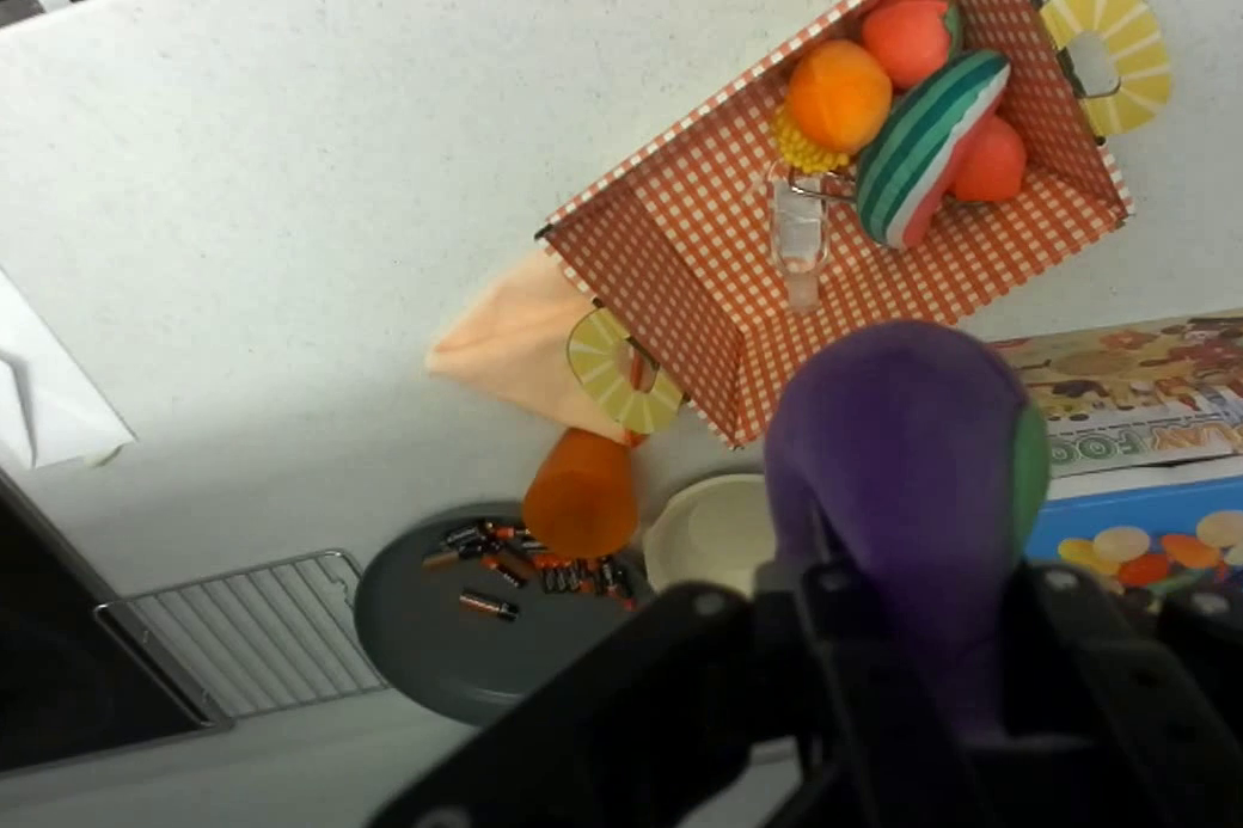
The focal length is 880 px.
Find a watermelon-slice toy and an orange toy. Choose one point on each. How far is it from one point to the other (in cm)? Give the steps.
Watermelon-slice toy: pixel (924, 143), depth ≈ 46.0 cm
Orange toy: pixel (839, 97), depth ≈ 45.5 cm
Offset across the image ≈ 5.1 cm
Depth offset = 46.0 - 45.5 = 0.5 cm
Straight-line distance = sqrt(offset across the image^2 + depth offset^2) = sqrt(5.1^2 + 0.5^2) = 5.1 cm
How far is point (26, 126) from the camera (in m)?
0.529
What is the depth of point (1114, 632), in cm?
11.0
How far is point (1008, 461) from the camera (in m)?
0.142
